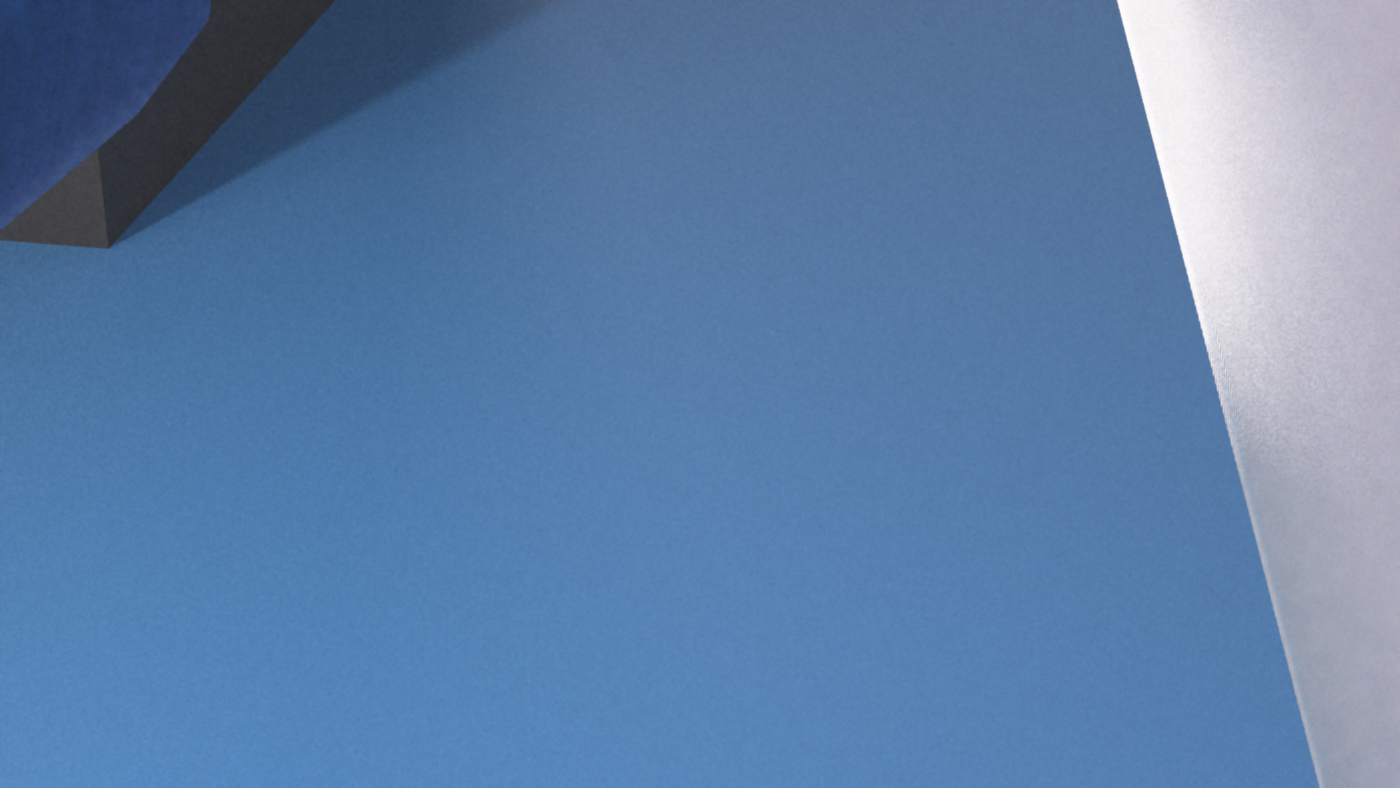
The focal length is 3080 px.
how about the spot at (1213, 7), is it farther than 80 cm from the camera
Answer: No.
Can you tell me which is farther away, the spot at (504, 422) or the spot at (1372, 359)?
Answer: It's the spot at (504, 422).
Is the spot at (100, 55) farther from the camera than the spot at (1274, 678)?
Answer: No.
camera to the spot at (1360, 62) distance pls
Answer: The spot at (1360, 62) sits about 37.4 cm away.
Measure the spot at (204, 17) to the spot at (504, 422), straight line.
Answer: It comes to 67.2 cm.
How far does the camera sit from the spot at (204, 17)?
Answer: Its depth is about 37.9 cm.
